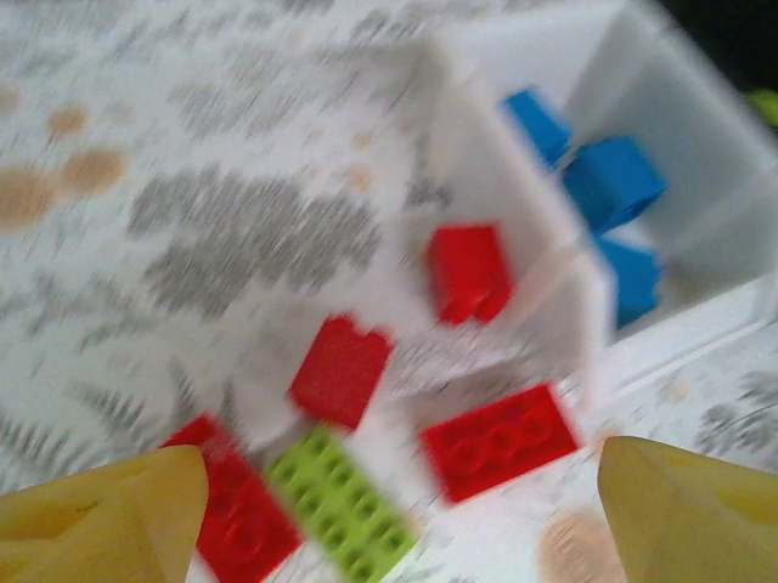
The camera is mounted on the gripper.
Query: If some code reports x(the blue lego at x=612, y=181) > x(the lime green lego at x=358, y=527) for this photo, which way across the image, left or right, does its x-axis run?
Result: right
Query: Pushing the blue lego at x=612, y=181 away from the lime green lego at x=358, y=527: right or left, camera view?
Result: right
